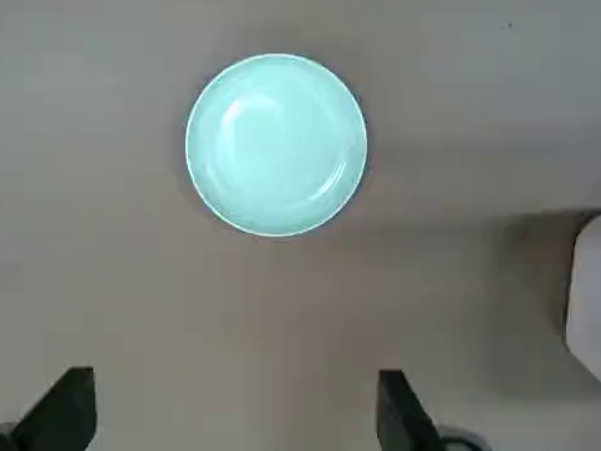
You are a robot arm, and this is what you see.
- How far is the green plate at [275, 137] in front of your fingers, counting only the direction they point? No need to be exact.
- That'd be 0.40 metres.
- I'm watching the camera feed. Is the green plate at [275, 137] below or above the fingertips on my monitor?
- In the photo, the green plate at [275, 137] is above the fingertips.
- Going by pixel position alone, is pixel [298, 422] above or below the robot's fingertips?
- In the picture, pixel [298, 422] is below the robot's fingertips.
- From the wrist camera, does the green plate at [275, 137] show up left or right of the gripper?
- Right, no doubt.
